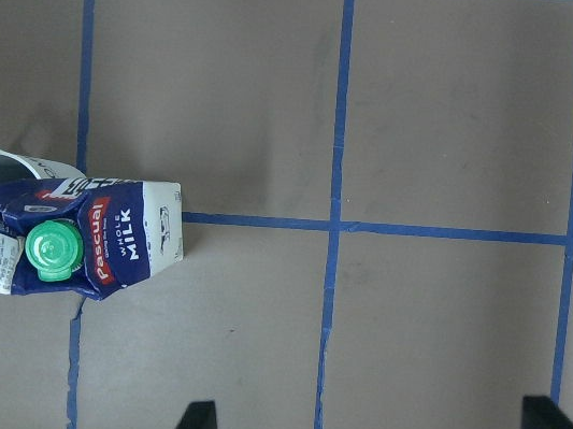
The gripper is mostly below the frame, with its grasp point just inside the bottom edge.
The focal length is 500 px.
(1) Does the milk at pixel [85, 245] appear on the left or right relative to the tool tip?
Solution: Left
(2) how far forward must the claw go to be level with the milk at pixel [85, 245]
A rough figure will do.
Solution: About 7in
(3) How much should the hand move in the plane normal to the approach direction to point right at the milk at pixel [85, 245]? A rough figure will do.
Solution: Left 7in / up 1in
